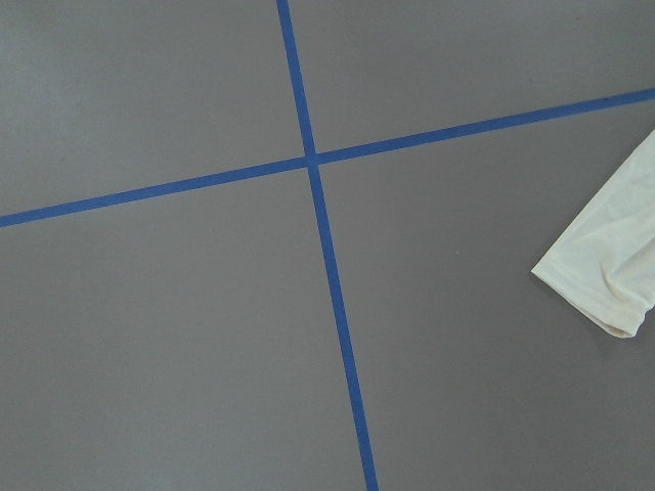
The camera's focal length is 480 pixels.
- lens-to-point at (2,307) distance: 0.44 m.
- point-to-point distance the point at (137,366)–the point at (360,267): 0.22 m.
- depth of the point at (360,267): 0.42 m.
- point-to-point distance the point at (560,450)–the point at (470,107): 0.31 m.
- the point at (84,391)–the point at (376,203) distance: 0.31 m.
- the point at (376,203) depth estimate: 0.42 m.
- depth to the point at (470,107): 0.42 m.
